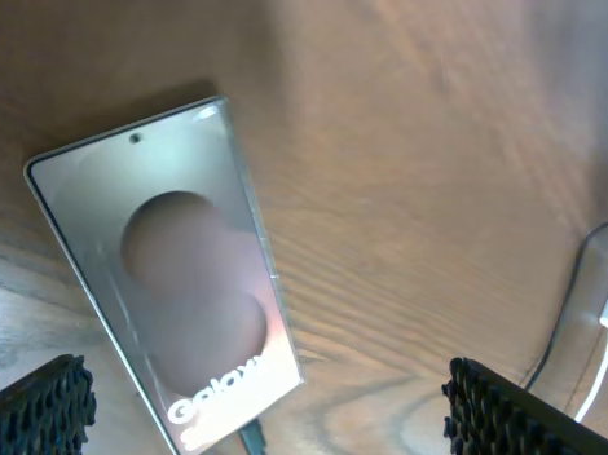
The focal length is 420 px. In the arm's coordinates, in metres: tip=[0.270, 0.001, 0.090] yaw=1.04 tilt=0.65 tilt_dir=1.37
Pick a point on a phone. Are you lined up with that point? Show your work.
Phone: pixel (144, 195)
Going straight down, the gripper lands at: (141, 269)
Offset right in the picture ≈ 0.003 m
Offset up in the picture ≈ 0.029 m
Picture right, in the arm's axes = (cos(yaw), sin(yaw)) = (cos(1.04), sin(1.04)) = (0.506, 0.862)
Picture up, in the arm's axes = (-sin(yaw), cos(yaw)) = (-0.862, 0.506)
Move = offset right × picture right + offset up × picture up = 0.003 × (0.506, 0.862) + 0.029 × (-0.862, 0.506) = (-0.023, 0.017) m
Target = tip + move = (0.270, 0.001) + (-0.023, 0.017) = (0.247, 0.018) m
Distance to move = √((-0.023)² + 0.017²) = 0.029 m
Lined up (within 0.02 m)? 0.029 ≥ 0.02, so no
